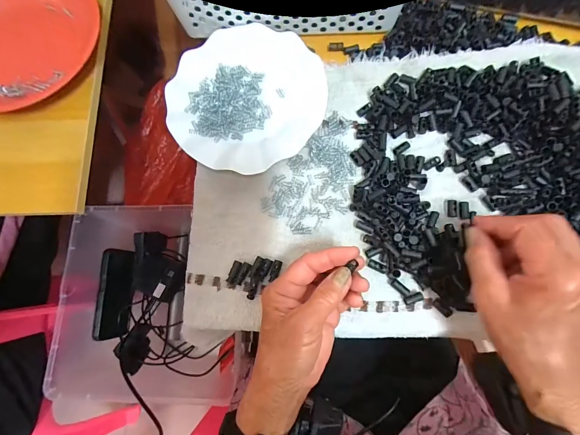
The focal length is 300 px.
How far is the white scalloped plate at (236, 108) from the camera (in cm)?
34.5
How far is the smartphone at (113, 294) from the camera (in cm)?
57.0
